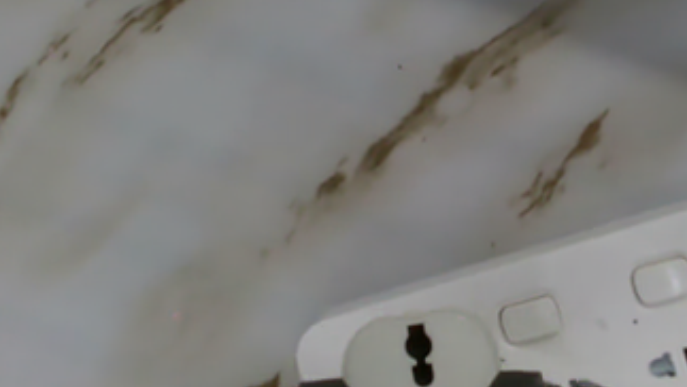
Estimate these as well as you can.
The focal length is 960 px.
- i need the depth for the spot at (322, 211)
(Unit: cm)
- 33.6 centimetres
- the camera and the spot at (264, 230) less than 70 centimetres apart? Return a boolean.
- true
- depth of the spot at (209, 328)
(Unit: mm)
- 347 millimetres
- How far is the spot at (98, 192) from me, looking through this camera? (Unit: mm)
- 351 millimetres
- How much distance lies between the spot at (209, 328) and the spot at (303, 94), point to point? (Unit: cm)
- 8.9 centimetres
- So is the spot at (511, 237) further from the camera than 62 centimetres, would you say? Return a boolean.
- false
